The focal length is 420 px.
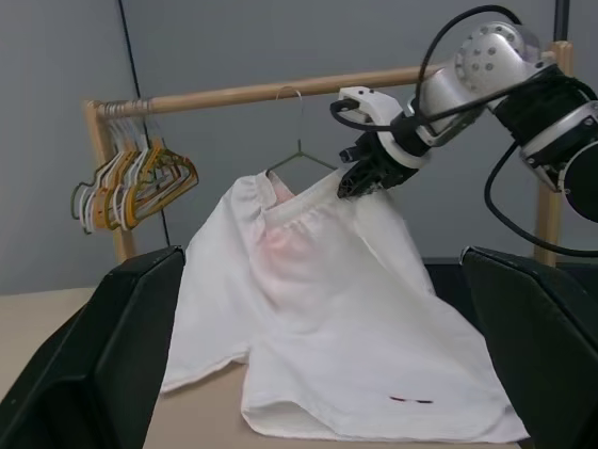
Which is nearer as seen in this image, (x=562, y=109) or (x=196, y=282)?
(x=562, y=109)

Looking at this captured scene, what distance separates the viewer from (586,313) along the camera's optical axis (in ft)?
0.224

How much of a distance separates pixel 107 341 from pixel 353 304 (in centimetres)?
45.8

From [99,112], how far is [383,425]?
630 millimetres

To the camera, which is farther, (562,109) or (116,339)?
(562,109)

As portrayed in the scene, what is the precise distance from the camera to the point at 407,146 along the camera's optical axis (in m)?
0.448

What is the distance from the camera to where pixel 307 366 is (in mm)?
439

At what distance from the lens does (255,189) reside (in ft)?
1.893

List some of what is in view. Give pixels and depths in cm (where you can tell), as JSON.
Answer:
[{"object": "shorts", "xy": [316, 322], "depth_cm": 50.2}, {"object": "wooden rack", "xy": [263, 91]}, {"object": "wire hanger", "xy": [300, 154]}]

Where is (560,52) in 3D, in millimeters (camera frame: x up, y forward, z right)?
(184, 460, 279)

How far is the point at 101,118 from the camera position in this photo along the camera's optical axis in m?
0.690

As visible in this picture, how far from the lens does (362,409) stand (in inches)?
14.78

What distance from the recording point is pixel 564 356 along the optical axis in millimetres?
67

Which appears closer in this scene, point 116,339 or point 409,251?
point 116,339

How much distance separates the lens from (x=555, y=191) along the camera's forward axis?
1.203 feet

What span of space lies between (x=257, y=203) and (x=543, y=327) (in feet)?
1.664

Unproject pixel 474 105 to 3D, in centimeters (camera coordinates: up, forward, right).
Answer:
(10.8, 38.7, 15.9)

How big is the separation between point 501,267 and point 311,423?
0.324 m
